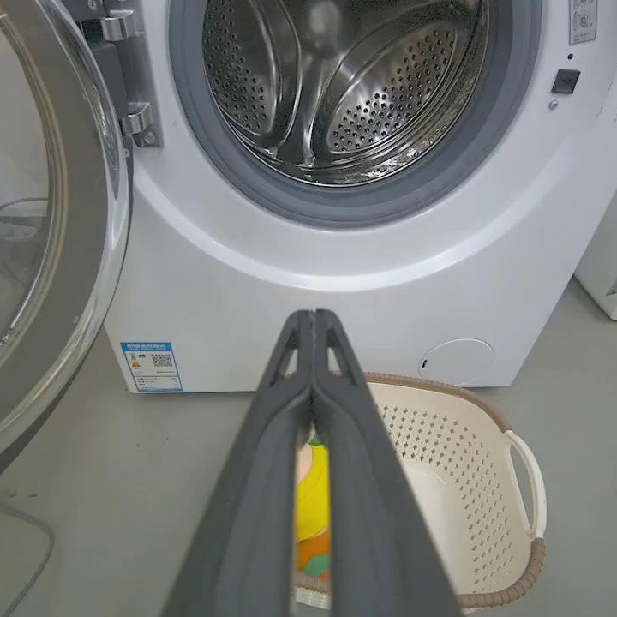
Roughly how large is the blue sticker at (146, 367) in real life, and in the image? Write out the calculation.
Physical size ~ 7.1 cm
Edge pixels: (127, 368), (176, 367)
Size in the image = sqrt((176 - 127)**2 + (368 - 367)**2) = 49 px
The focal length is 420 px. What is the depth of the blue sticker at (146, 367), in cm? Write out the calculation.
Depth = focal length * physical size / size in the image = 420 * 7.1 / 49 = 60.9 cm
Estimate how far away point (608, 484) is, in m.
0.590
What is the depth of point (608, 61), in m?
0.380
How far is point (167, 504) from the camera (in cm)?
55.0
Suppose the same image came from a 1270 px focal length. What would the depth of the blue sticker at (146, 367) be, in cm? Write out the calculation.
Depth = focal length * physical size / size in the image = 1270 * 7.1 / 49 = 184.0 cm
